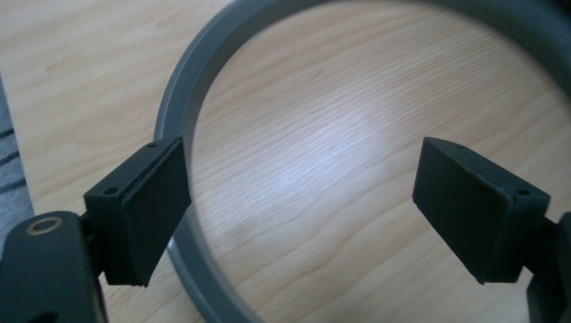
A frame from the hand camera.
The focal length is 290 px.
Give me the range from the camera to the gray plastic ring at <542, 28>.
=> It's about 18.5 centimetres away.
